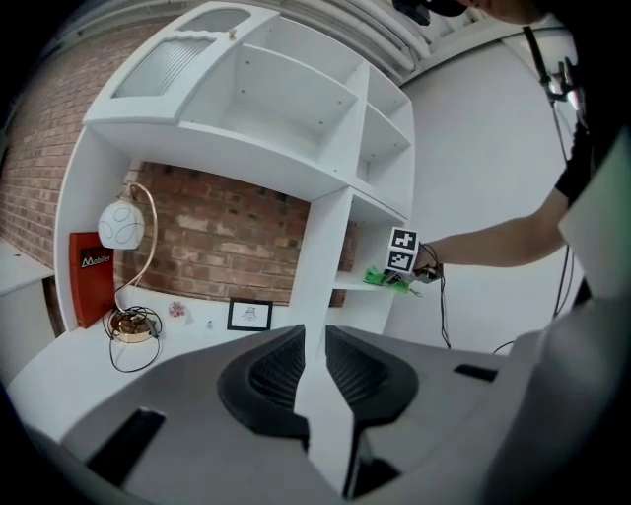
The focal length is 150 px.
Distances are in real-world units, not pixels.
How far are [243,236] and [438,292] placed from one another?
0.916 metres

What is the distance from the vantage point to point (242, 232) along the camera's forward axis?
1.744ft

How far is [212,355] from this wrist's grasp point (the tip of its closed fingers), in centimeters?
8.0

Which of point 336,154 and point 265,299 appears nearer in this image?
point 336,154

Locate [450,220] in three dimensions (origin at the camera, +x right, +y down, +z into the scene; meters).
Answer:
(0.673, -0.159, 0.585)

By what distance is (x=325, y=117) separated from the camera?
0.453m

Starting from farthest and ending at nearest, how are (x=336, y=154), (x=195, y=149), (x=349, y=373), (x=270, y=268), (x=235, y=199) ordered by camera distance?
(x=270, y=268) → (x=235, y=199) → (x=336, y=154) → (x=195, y=149) → (x=349, y=373)

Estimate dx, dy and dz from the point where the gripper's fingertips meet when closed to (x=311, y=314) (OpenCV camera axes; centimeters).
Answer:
(-2.0, 12.5, 29.9)

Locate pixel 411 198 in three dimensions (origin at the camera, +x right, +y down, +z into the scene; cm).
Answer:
(36.1, -20.1, 48.4)

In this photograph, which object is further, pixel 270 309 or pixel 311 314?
pixel 270 309

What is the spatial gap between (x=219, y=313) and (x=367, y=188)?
61.3 centimetres

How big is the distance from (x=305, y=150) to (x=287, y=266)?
491mm

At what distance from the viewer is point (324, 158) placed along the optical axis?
47.8cm

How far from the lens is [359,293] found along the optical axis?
0.621m

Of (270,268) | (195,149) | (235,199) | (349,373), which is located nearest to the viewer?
(349,373)

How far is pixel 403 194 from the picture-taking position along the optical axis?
0.497 meters

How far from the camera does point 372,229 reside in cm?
61.4

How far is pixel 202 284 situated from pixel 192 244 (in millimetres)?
158

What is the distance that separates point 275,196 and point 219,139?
0.345 metres

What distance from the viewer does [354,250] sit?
2.542 ft

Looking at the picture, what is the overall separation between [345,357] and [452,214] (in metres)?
0.869

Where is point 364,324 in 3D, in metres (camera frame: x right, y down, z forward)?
(0.204, 0.303, 0.567)

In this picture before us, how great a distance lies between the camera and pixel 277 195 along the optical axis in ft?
1.873

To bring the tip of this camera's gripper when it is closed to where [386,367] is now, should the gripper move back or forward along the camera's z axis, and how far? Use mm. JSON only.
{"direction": "back", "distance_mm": 60}

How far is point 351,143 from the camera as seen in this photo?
0.347 m

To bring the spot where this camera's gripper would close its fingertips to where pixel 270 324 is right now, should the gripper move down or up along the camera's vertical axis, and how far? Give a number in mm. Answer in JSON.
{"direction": "down", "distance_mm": 213}

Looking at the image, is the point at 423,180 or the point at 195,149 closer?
the point at 195,149
